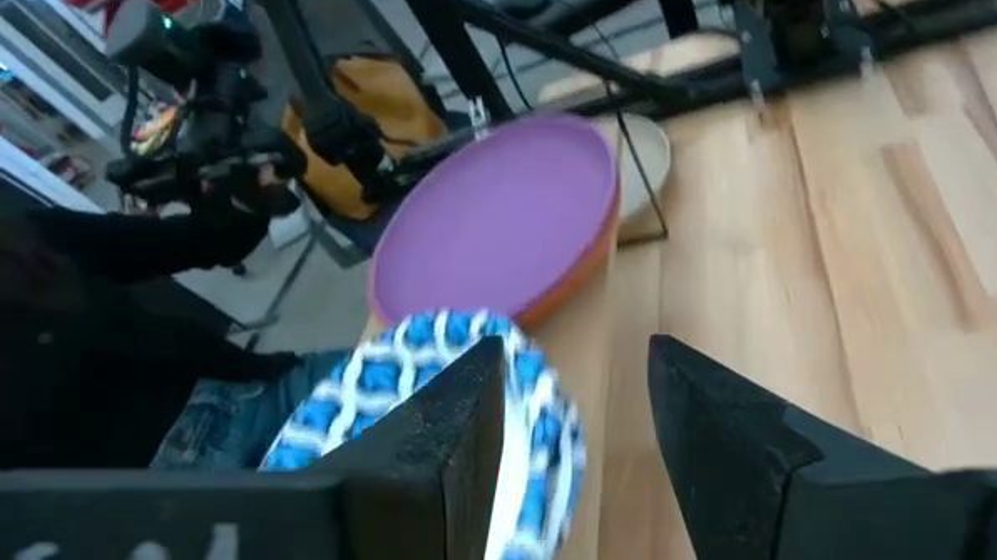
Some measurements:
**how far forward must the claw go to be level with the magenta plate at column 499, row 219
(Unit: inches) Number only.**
10.9

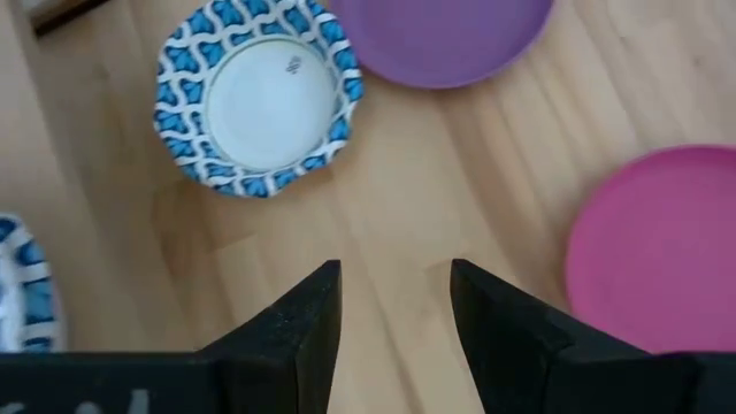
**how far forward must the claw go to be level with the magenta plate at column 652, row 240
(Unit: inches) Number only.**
7.0

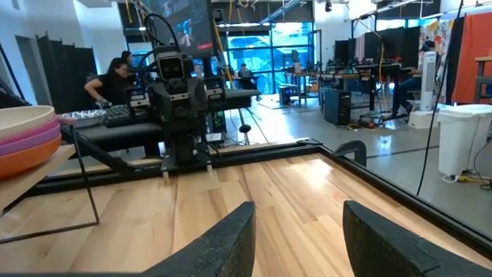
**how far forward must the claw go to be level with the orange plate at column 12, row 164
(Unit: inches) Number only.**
7.3

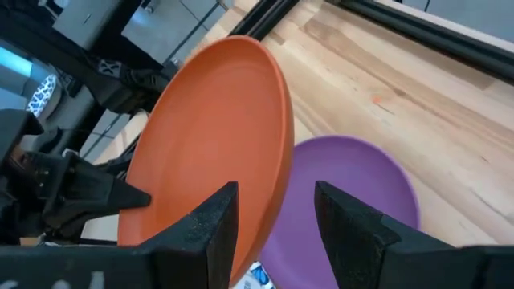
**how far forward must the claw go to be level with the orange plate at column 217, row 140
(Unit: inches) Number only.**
3.9

